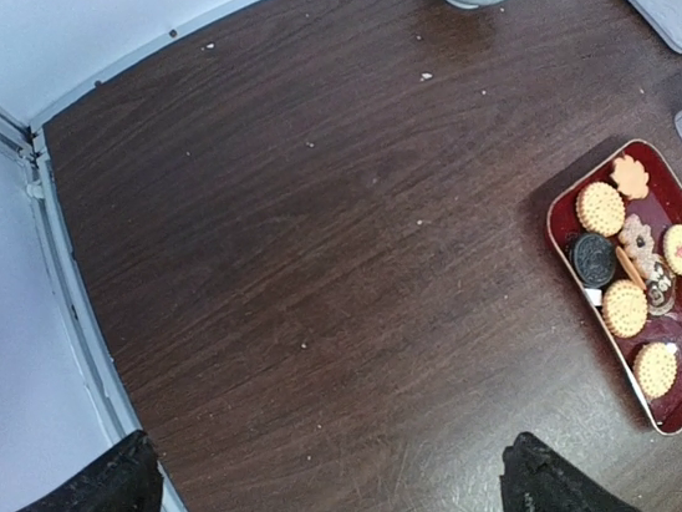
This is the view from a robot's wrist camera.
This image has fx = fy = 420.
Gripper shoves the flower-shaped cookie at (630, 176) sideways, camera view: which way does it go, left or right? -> right
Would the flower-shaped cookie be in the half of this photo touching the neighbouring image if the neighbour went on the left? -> no
